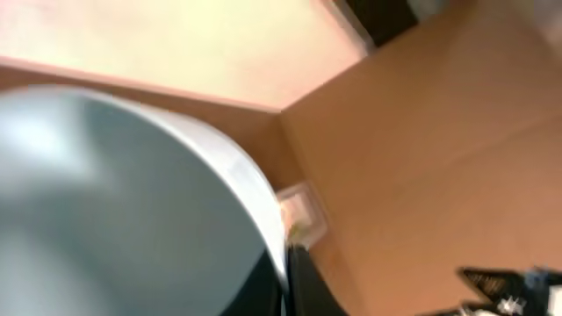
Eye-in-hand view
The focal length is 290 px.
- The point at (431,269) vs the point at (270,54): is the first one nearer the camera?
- no
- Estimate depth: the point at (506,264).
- 0.817m
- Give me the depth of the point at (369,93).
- 0.949m
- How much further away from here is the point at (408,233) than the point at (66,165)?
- 0.804m
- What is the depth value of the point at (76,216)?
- 0.121m
